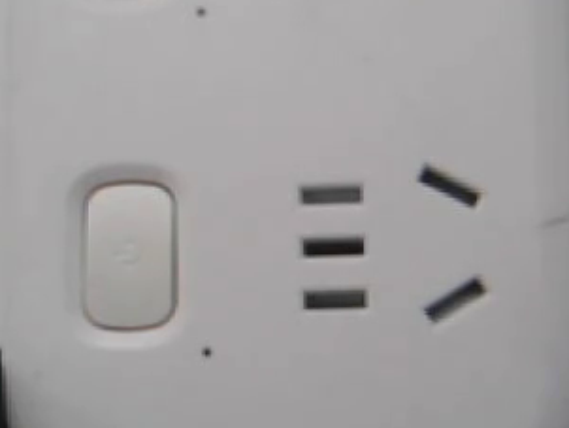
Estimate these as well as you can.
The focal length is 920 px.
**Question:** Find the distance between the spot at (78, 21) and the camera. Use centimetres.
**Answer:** 10.8 centimetres.

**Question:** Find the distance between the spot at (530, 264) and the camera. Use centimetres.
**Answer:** 10.3 centimetres.

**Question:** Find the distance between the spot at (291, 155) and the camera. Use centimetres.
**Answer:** 10.5 centimetres.

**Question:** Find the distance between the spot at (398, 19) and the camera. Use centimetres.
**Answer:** 10.6 centimetres.

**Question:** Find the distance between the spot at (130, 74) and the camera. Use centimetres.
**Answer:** 10.7 centimetres.

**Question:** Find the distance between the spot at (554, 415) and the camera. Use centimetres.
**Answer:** 10.2 centimetres.

